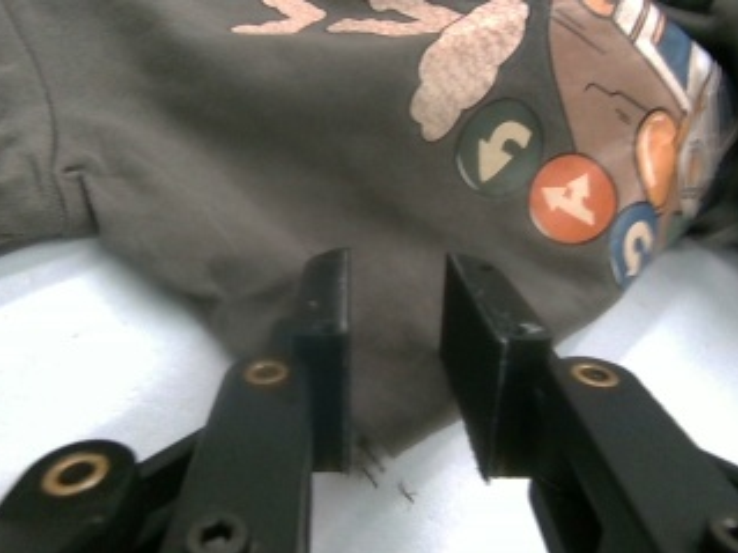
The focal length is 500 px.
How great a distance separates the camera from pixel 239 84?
100mm

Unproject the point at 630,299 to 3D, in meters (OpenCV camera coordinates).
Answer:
(0.081, 0.007, 0.159)

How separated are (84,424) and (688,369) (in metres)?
0.160

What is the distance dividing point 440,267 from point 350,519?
54mm

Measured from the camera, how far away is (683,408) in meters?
0.144

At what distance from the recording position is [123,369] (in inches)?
3.53

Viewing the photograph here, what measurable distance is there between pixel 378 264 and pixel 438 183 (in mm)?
22

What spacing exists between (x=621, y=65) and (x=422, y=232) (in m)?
0.073

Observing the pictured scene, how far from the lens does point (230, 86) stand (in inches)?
3.93

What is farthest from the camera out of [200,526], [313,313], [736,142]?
[736,142]

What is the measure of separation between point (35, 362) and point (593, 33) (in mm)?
145

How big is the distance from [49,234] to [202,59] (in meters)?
0.046

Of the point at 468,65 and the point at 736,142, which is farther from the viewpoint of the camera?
the point at 736,142

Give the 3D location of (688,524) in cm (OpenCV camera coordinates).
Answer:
(2.8, 2.2, 4.6)

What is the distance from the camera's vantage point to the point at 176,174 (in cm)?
9.5

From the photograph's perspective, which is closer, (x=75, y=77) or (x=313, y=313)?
(x=313, y=313)

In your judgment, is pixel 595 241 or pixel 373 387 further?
pixel 595 241

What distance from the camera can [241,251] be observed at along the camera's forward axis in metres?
0.092

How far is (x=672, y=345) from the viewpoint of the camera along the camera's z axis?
0.156 m

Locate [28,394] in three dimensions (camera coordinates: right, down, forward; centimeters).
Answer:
(-5.7, 2.0, 8.2)

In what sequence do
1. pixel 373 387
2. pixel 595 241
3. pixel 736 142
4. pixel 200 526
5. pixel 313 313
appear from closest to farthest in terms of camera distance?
pixel 200 526 < pixel 313 313 < pixel 373 387 < pixel 595 241 < pixel 736 142

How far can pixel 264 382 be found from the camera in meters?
0.064

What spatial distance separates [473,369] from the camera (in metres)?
0.081
